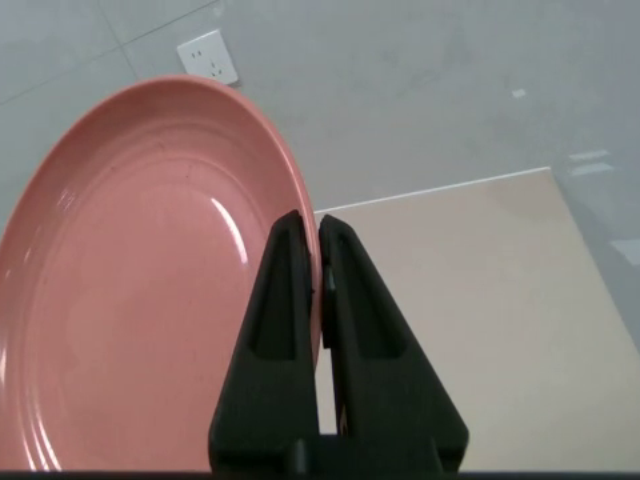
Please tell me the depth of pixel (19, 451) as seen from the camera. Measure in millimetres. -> About 150 mm
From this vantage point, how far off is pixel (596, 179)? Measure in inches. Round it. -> About 27 in
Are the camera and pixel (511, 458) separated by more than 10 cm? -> Yes
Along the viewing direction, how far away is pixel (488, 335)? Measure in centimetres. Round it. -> About 45 cm
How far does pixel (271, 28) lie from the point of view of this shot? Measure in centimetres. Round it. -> About 65 cm
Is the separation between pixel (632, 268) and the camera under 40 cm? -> No
